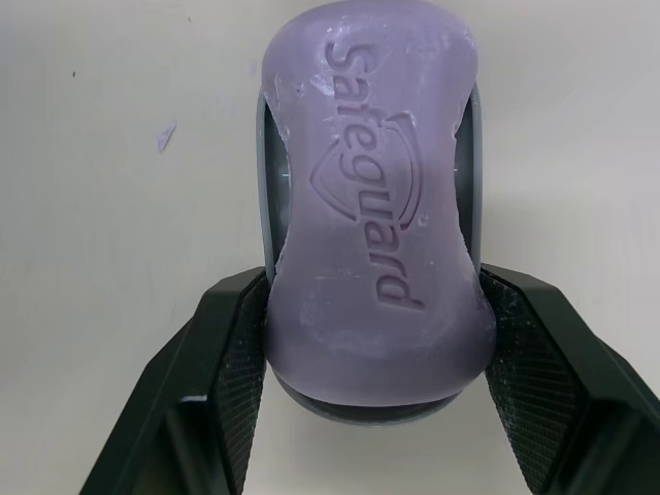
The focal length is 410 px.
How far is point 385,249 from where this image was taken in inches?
2.89

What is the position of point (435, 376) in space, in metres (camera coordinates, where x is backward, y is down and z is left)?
(-0.074, 0.024, -0.019)

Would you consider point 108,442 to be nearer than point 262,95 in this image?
Yes

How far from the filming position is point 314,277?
0.076 meters

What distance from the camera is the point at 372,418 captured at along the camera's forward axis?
81 millimetres

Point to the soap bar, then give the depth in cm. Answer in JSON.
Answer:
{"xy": [371, 166], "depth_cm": 7.5}

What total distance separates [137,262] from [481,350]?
10.9 cm

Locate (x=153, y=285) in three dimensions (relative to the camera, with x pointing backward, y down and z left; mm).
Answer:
(-131, 12, 58)

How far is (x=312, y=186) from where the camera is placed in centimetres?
7.7

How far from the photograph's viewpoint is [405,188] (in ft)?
0.245

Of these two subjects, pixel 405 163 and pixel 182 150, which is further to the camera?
pixel 182 150

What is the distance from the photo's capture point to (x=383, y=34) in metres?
0.077

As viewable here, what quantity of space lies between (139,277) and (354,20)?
0.334 feet

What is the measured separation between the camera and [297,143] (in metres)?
0.080

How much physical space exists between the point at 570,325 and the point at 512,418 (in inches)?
0.95

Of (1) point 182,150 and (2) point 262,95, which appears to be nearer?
(2) point 262,95

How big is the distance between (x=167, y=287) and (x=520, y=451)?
0.107 m

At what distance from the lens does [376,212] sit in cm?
7.4
